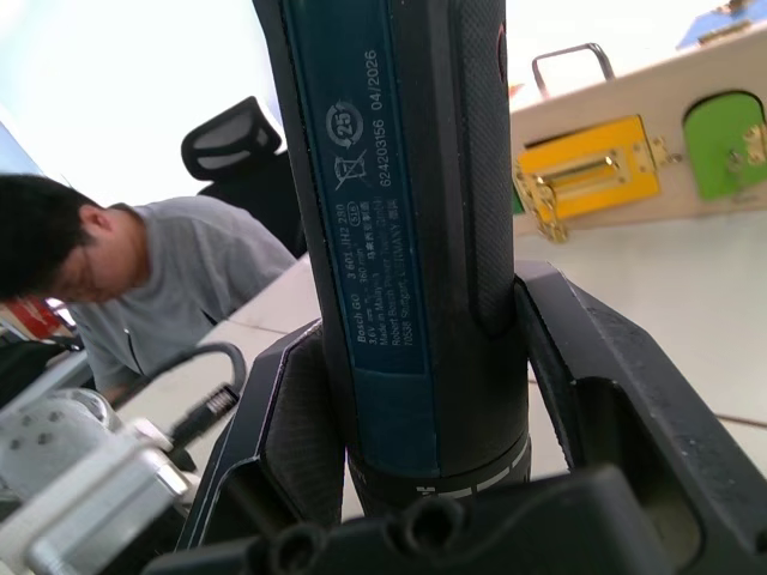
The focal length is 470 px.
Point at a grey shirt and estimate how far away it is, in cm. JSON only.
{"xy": [213, 256], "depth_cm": 89.6}
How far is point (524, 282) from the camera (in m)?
0.075
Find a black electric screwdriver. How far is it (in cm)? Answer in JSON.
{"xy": [392, 90], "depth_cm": 5.8}
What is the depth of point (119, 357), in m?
0.952
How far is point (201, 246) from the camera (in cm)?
88.8
